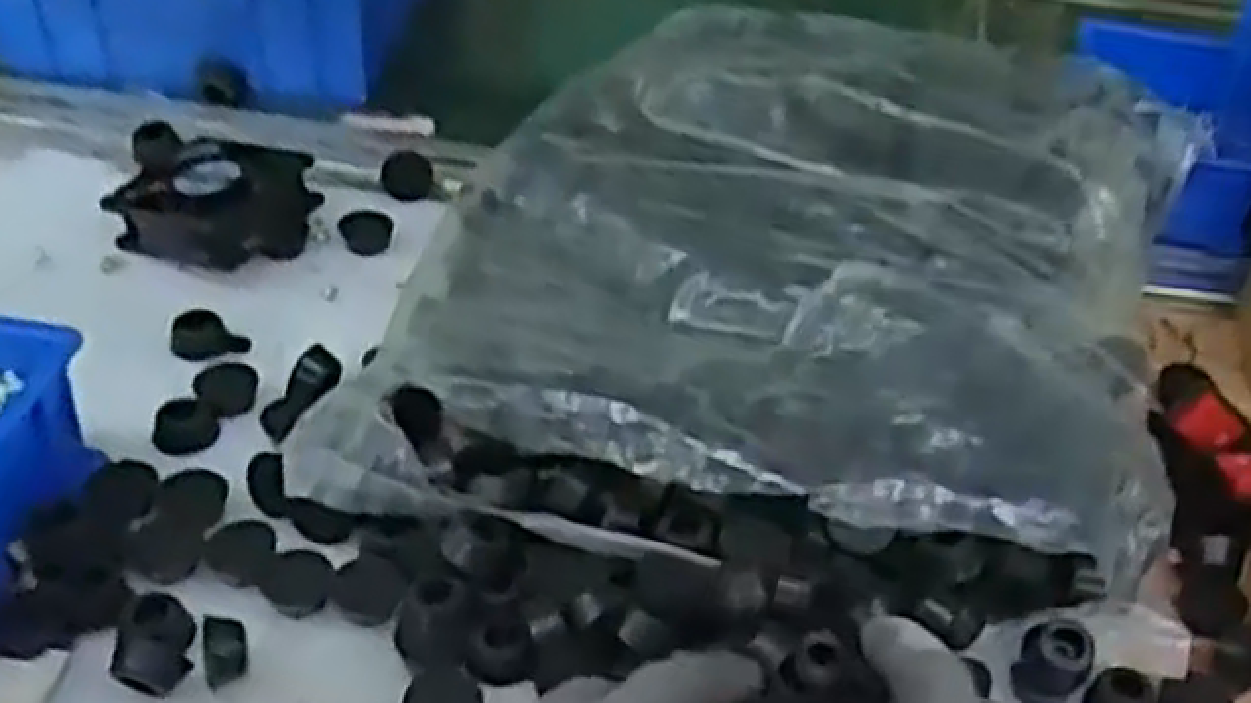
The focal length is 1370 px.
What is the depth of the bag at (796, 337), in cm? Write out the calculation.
Opposite edges: (292, 434), (1170, 537)
Physical size ~ 37.6 cm
Size in pixels = sqrt((1170 - 292)**2 + (537 - 434)**2) = 884 px
Depth = focal length * physical size / size in pixels = 1370 * 37.6 / 884 = 58.3 cm
